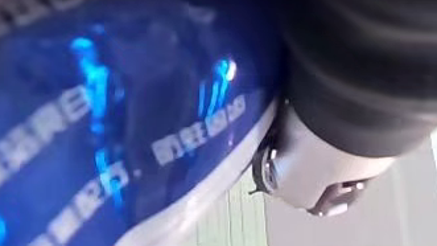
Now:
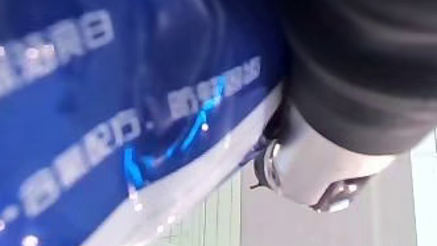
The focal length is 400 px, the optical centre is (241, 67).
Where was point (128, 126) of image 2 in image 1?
moved
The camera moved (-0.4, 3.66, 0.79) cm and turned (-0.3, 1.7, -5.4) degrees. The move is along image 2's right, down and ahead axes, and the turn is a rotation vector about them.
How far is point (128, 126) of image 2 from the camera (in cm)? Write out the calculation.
Match in image 1: it moved, so can't triangulate
Depth ≈ 6.0 cm
